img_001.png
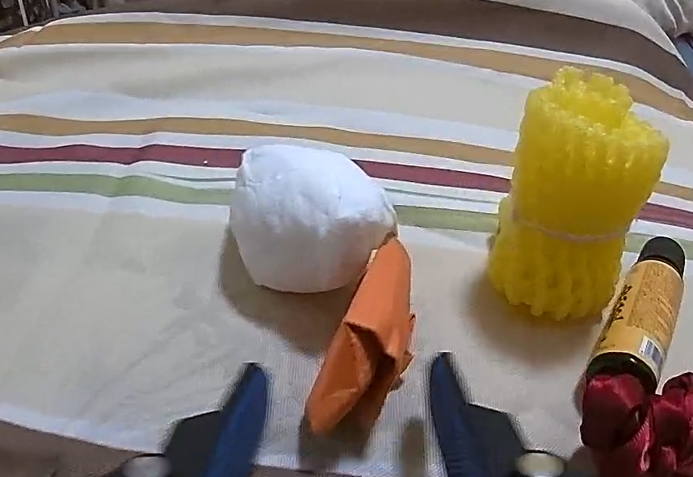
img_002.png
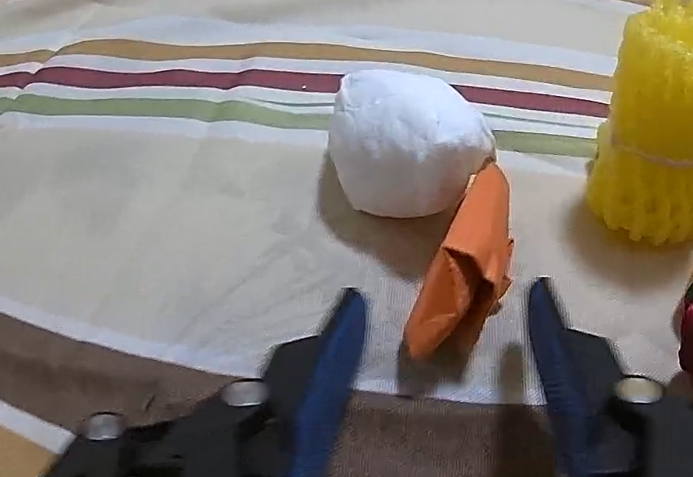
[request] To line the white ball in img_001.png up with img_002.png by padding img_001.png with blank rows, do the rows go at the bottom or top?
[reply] Bottom.
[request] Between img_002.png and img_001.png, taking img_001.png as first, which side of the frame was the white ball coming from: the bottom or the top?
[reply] The bottom.
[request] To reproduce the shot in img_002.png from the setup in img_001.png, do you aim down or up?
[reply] Down.
